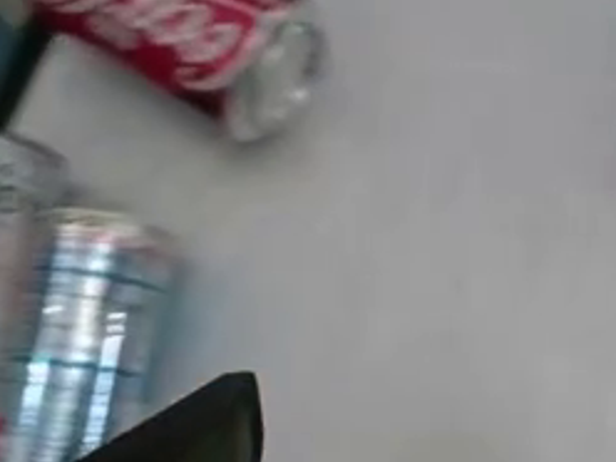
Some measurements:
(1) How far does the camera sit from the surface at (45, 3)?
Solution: Around 35.9 cm.
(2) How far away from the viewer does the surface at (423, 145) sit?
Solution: Roughly 36.6 cm.
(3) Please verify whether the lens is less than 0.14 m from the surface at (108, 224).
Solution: No
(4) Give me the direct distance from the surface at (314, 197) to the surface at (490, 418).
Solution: Estimated: 12.5 cm.
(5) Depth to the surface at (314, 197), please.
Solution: Around 36.7 cm.
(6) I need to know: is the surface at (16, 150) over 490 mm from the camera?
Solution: No
